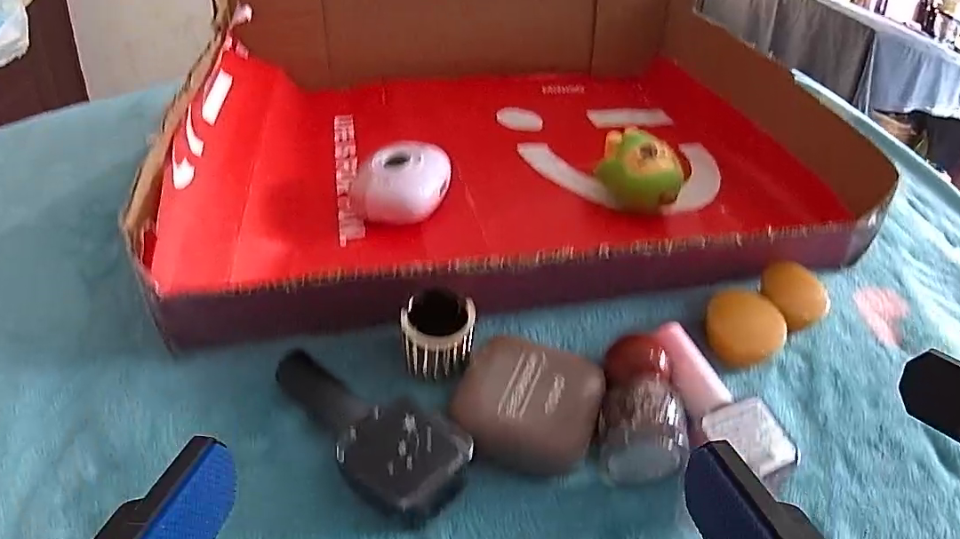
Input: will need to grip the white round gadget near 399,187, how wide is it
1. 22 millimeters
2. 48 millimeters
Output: 2. 48 millimeters
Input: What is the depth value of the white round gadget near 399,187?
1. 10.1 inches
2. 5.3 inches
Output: 1. 10.1 inches
